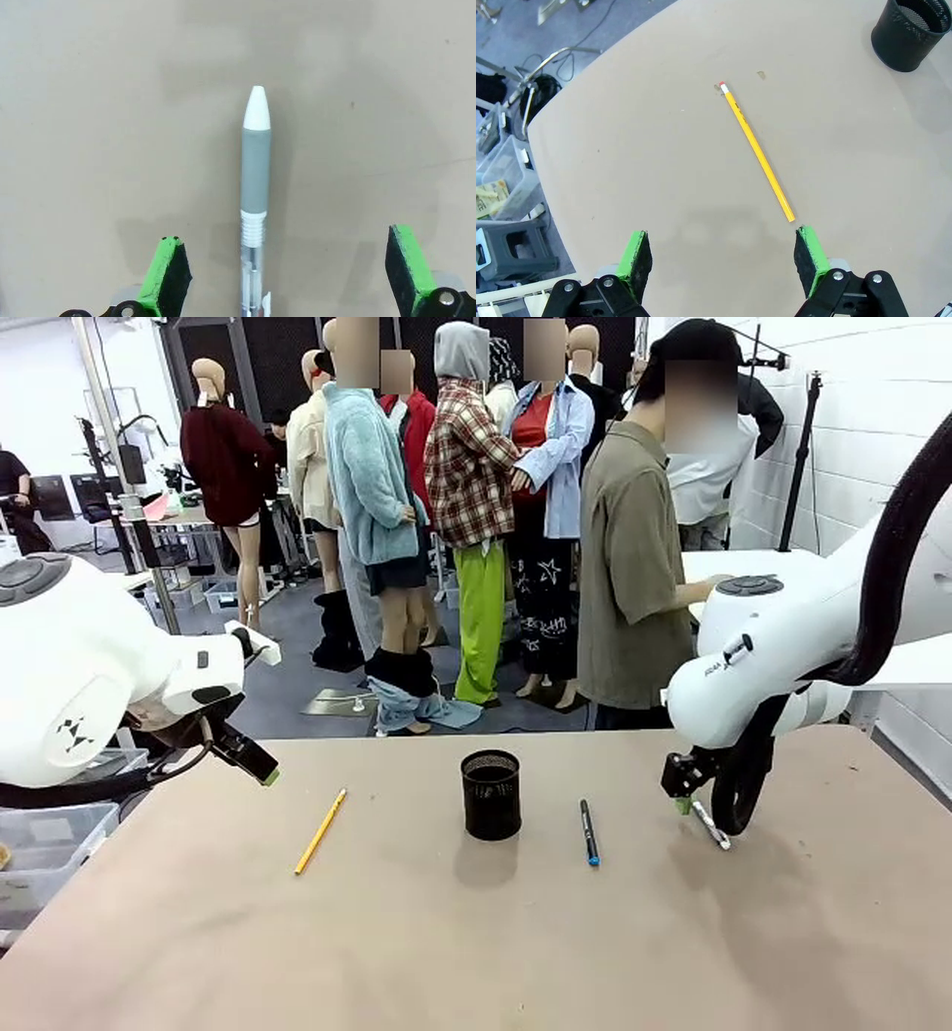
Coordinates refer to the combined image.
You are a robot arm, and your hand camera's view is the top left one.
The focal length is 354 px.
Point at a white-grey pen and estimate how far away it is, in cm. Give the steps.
Position in the image: (254, 210)
Edge pixels: (239, 223), (264, 223)
Size in pixels = 264 − 239 = 25 px
Physical size ≈ 1.0 cm
Distance from the camera = focal length × physical size / size in pixels = 354 × 1.0 / 25 = 14.2 cm
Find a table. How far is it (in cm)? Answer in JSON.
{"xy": [456, 53], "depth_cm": 14.2}
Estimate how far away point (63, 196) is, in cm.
14.6
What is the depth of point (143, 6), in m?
0.126
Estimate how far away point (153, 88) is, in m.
0.137
